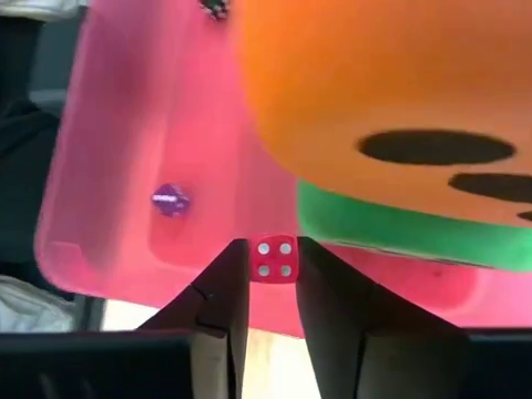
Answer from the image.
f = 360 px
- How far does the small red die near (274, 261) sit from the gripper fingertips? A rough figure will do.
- 12 millimeters
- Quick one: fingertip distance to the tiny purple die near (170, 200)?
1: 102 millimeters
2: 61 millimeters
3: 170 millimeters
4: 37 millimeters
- 1
